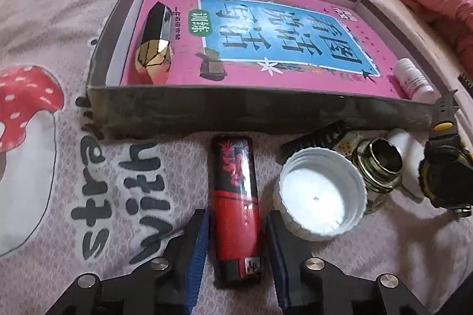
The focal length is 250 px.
Which half of the photo should I crop off to keep the black-and-gold faceted tube, left or right? right
Would pushing the black-and-gold faceted tube to the left, as seen from the camera, move it toward the red-and-black lighter? no
After trading the spots of the red-and-black lighter and the small white bottle at [413, 79], which way would the red-and-black lighter have moved in the picture, right or left? right
If the small white bottle at [413, 79] were mistakenly moved to exactly where the black comb is, would it shift to the left or right? left
Does `assert z(the small white bottle at [413, 79]) >= z(the red-and-black lighter)` pass, with z the distance along the camera's optical axis? yes
To put the black comb at the image centre by turning the camera, should the camera turn right or left? right
